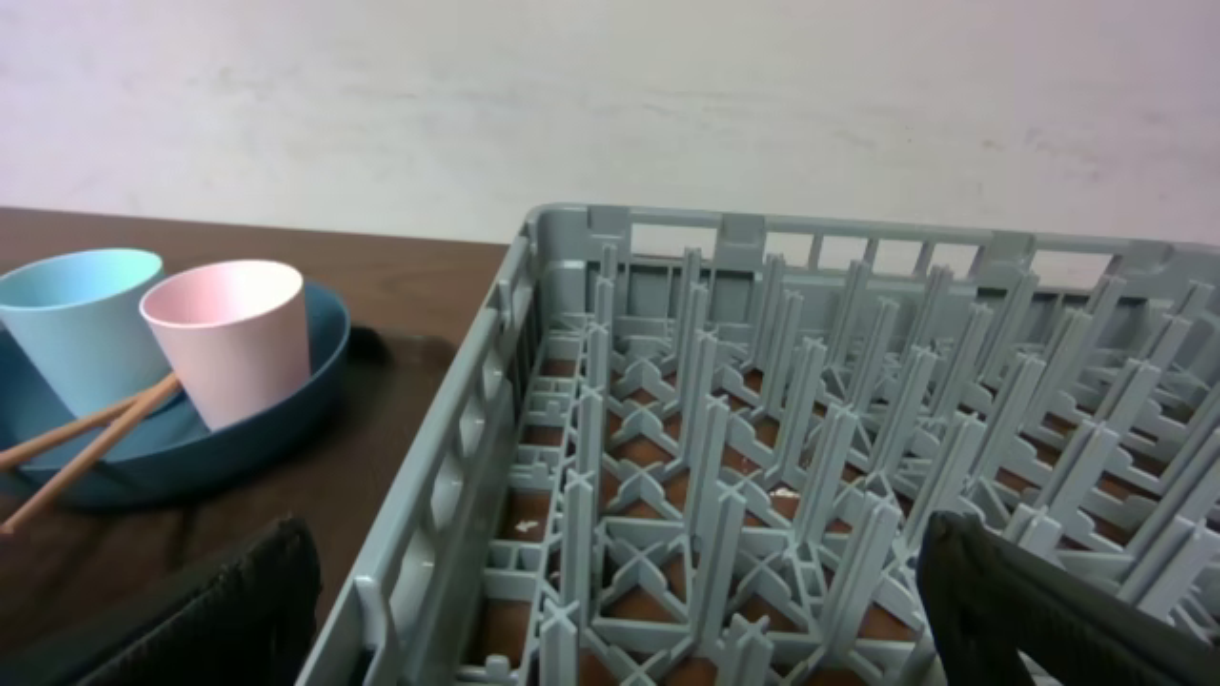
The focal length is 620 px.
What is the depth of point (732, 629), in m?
0.243
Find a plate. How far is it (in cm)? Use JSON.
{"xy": [176, 458], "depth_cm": 28.4}
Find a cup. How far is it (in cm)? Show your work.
Location: (218, 349)
Edge pixels: (172, 365), (303, 300)
Span in pixels = sqrt((303 - 172)^2 + (365 - 300)^2) = 146 px
True span: about 7.2 cm
Depth = focal length * true span / span in pixels = 620 * 7.2 / 146 = 30.6 cm
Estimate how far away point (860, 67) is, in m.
0.513
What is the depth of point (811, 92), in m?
0.527
